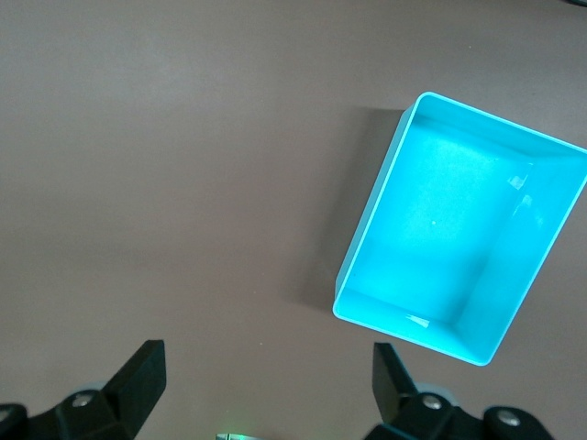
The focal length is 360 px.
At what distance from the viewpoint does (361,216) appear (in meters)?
0.57

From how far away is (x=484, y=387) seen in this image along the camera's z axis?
2.054ft

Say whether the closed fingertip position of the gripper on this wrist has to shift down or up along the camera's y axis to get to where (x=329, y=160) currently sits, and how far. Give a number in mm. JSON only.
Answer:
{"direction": "up", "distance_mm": 155}

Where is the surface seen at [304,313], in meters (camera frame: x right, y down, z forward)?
(0.016, 0.159, 0.612)

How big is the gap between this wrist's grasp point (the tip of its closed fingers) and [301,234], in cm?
42.2

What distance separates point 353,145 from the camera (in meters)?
0.55

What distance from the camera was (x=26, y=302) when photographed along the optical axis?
0.63 metres

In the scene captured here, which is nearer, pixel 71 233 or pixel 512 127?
pixel 512 127

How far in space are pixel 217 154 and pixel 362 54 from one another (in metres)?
0.27

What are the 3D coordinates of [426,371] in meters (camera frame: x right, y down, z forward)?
(0.233, 0.266, 0.625)

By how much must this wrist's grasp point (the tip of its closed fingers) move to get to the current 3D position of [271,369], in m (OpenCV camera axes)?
(-0.034, 0.208, 0.473)

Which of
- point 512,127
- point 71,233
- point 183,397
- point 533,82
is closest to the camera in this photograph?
point 512,127

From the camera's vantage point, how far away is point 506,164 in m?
0.55

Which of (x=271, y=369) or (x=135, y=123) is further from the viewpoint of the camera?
(x=271, y=369)

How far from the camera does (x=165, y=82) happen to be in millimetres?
543

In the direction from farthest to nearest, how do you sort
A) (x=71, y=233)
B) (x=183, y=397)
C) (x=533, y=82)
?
(x=183, y=397)
(x=71, y=233)
(x=533, y=82)

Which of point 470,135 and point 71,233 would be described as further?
point 71,233

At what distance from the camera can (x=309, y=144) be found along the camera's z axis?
0.55 metres

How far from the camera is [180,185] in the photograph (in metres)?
0.57

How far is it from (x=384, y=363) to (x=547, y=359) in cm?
65.7

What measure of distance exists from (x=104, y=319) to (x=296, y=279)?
0.35m

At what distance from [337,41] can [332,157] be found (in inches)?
6.65

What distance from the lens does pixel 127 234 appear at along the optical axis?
0.59 metres

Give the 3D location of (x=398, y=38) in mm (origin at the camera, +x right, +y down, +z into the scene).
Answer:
(151, -268, 517)

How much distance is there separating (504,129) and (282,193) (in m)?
0.32

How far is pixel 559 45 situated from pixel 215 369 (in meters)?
0.76

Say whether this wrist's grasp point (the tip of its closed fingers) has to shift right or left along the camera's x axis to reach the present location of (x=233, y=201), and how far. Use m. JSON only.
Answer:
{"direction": "left", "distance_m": 0.090}
